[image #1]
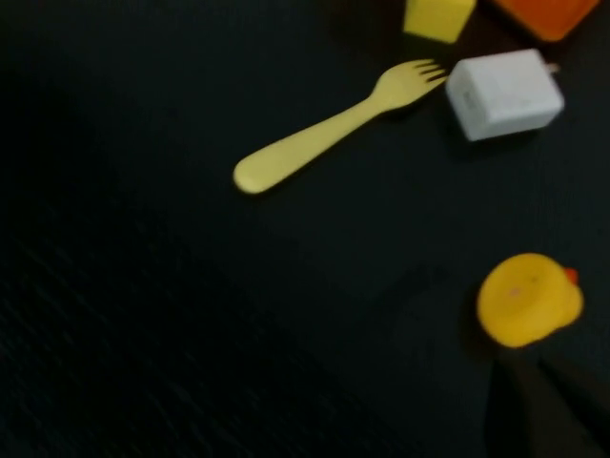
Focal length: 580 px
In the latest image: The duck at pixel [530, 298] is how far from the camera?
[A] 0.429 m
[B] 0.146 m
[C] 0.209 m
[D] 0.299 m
[D] 0.299 m
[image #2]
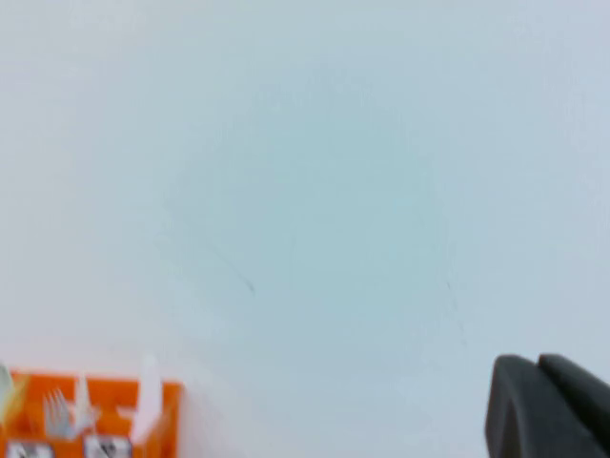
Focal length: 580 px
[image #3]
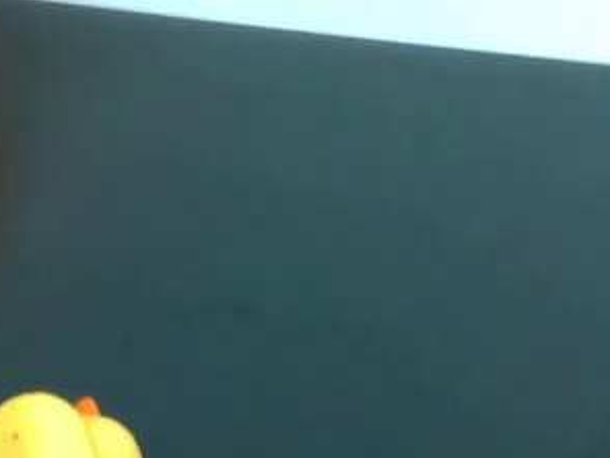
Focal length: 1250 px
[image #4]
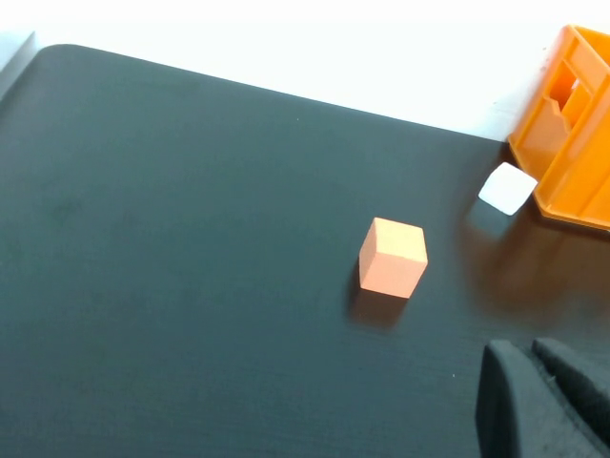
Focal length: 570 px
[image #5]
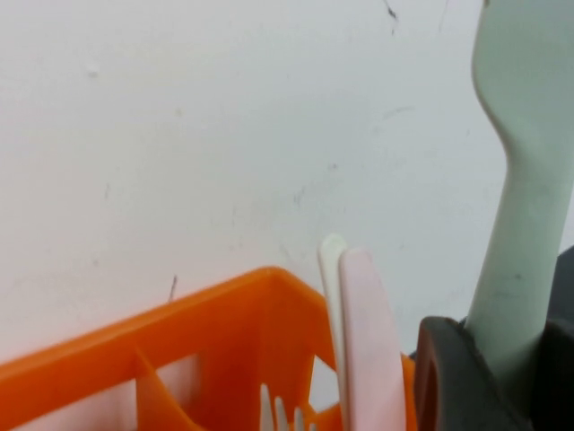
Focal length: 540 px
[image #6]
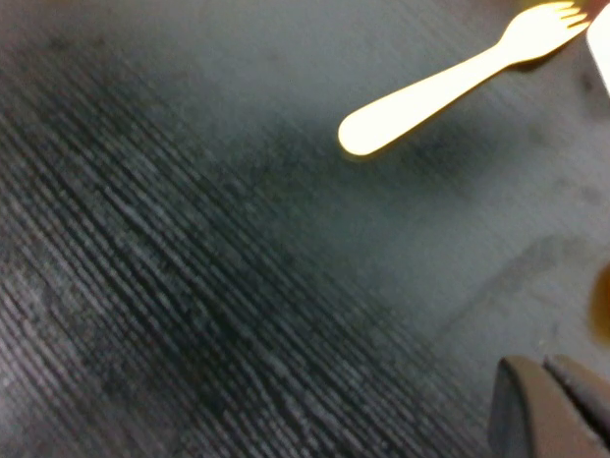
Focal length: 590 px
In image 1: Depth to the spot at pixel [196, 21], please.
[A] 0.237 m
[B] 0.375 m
[B] 0.375 m
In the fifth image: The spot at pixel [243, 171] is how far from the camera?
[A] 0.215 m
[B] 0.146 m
[A] 0.215 m
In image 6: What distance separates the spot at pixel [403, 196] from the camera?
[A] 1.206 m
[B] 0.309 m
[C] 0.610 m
[B] 0.309 m
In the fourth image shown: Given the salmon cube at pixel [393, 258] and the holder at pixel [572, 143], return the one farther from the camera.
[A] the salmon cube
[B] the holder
[B] the holder
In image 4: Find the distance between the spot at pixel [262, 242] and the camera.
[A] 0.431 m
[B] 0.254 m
[A] 0.431 m
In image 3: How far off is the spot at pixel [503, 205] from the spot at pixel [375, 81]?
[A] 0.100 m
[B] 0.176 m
[A] 0.100 m
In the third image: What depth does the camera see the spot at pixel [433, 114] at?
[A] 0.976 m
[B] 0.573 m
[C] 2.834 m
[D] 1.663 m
[B] 0.573 m
